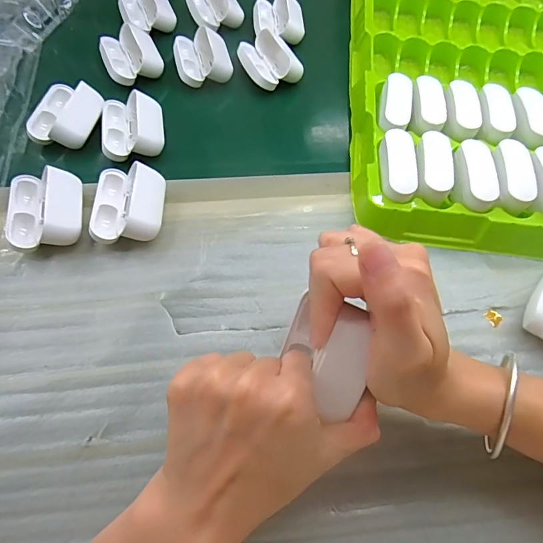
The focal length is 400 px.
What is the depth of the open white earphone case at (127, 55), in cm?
39.7
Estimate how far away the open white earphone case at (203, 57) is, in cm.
40.1
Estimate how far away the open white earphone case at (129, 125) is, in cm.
35.7
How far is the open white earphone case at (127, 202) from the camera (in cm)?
30.8
